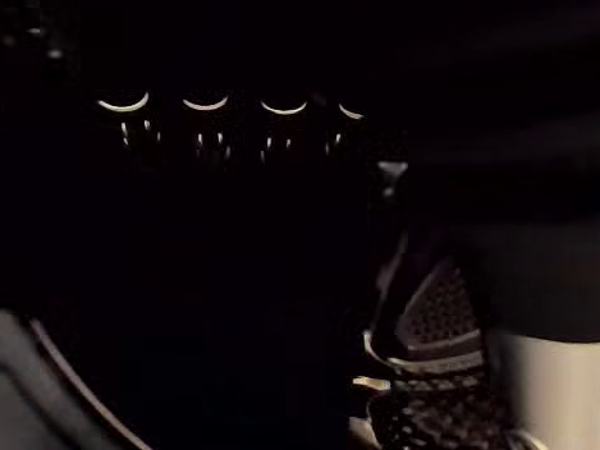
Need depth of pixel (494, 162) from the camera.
Somewhere near 5.4 cm.
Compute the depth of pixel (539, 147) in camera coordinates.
It's roughly 5.1 cm from the lens.
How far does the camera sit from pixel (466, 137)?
It's about 5.4 cm away.
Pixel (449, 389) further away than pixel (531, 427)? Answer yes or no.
yes
